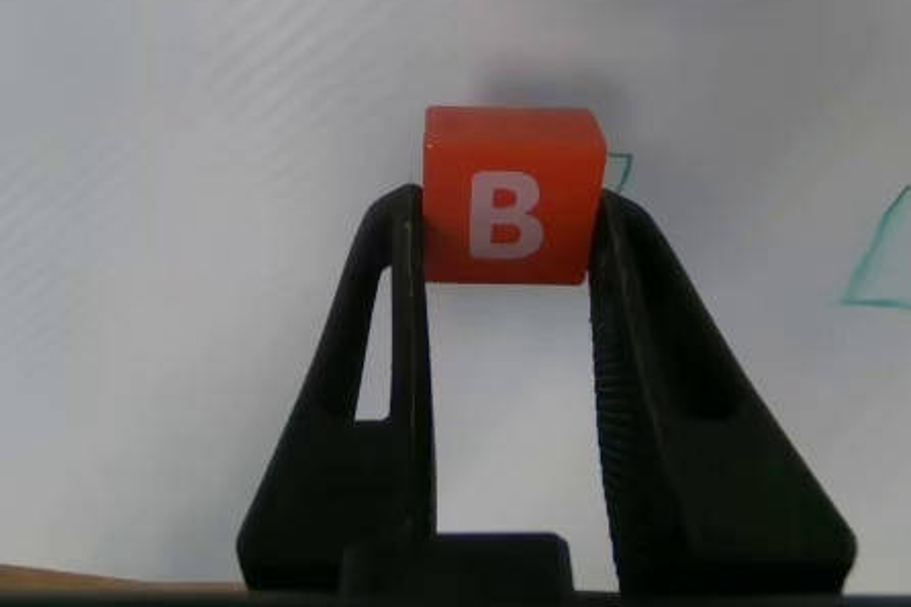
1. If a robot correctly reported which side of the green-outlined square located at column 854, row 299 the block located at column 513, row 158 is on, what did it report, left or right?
left
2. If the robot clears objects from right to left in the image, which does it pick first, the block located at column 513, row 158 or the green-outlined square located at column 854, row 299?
the green-outlined square
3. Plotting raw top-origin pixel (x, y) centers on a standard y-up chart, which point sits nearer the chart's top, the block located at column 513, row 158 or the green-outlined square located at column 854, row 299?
the green-outlined square
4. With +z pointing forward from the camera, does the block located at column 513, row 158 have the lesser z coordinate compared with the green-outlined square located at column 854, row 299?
yes
